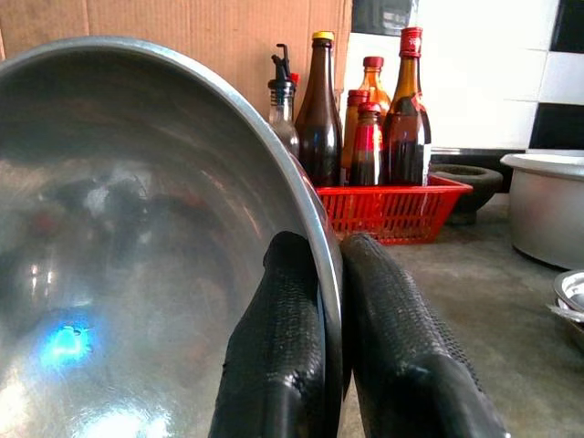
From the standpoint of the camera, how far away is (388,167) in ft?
1.614

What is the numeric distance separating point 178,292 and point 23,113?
72mm

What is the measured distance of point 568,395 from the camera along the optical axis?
0.753ft

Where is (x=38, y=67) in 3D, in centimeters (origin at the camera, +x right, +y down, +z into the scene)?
(-6.4, -3.7, 9.4)

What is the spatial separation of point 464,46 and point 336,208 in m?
0.468

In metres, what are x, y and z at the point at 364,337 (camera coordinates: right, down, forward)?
(0.012, 0.021, 0.064)

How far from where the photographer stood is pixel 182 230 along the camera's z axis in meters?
0.127

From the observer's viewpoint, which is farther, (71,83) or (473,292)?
(473,292)

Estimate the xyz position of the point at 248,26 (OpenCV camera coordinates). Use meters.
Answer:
(-0.068, -0.289, 0.568)

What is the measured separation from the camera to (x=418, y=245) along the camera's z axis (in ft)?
1.604

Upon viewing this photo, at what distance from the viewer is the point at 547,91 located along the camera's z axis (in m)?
0.742

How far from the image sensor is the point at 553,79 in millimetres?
738

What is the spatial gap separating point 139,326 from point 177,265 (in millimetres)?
25

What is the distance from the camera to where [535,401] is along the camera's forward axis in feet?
0.733

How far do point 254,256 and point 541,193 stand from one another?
43.8cm

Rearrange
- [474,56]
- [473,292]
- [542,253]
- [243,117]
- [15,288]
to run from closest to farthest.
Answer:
[243,117] → [15,288] → [473,292] → [542,253] → [474,56]

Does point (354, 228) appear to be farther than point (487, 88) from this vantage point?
No

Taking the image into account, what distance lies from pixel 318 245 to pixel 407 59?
1.579 ft

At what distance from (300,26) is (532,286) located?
1.594 feet

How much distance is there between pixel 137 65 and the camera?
0.302 feet

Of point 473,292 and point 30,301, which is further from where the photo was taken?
point 473,292

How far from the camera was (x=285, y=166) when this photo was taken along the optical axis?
2.92 inches

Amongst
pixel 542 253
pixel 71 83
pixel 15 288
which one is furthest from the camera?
pixel 542 253
